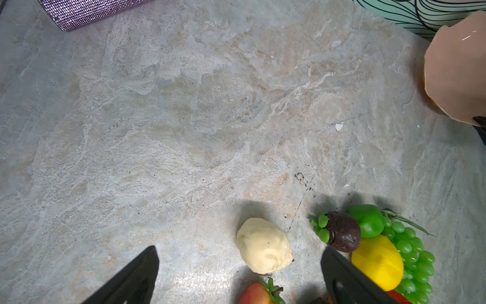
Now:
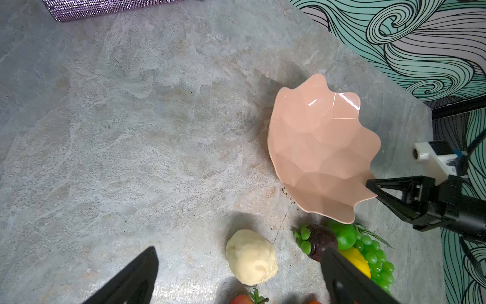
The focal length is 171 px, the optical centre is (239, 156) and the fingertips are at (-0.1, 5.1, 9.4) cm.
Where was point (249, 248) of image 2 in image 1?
[258, 236]
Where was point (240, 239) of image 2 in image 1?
[249, 228]
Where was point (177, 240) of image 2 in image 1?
[188, 229]
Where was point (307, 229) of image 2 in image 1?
[325, 217]
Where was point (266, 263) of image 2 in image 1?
[277, 251]
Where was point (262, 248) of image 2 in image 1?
[272, 236]
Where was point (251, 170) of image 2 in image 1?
[260, 157]
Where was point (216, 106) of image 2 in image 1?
[219, 94]
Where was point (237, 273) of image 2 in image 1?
[247, 261]
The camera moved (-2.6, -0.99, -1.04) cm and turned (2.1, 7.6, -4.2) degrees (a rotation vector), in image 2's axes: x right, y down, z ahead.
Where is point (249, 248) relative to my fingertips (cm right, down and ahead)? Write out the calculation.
Same point in image 1: (258, 236)
Lens distortion: small
Without the rotation = (258, 236) rotated by (-2.1, -7.6, 4.2) degrees = (229, 244)
Shift in x = 229 - 249 = -20 px
Pixels from centre = 229 - 239 = -10 px
Depth = (focal length × move right - pixels from centre × move ahead) / shift = (171 × (-2.6) - (-10) × (-1.04)) / (-20) = (-444.6 - 10.4) / (-20) = -455 / (-20) = 22.8 cm
Right of the camera ≈ 1.3 cm
Down from the camera ≈ 11.4 cm
From the fingertips = (right, down, depth) - fingertips = (1.3, 11.4, 22.8) - (-0.1, 5.1, 9.4) = (1.4, 6.3, 13.4) cm
Between the fingers? no
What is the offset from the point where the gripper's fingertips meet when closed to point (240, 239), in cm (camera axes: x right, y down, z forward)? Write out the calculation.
Same point in image 1: (249, 228)
Lens distortion: small
Without the rotation = (249, 228) rotated by (-2.1, -7.6, 4.2) degrees = (221, 235)
Shift in x = 221 - 240 = -19 px
Pixels from centre = 221 - 239 = -18 px
Depth = (focal length × move right - pixels from centre × move ahead) / shift = (171 × (-2.6) - (-18) × (-1.04)) / (-19) = (-444.6 - 18.72) / (-19) = -463.32 / (-19) = 24.4 cm
Right of the camera ≈ 0.1 cm
Down from the camera ≈ 11.1 cm
From the fingertips = (right, down, depth) - fingertips = (0.1, 11.1, 24.4) - (-0.1, 5.1, 9.4) = (0.2, 6.0, 15.0) cm
Between the fingers? no
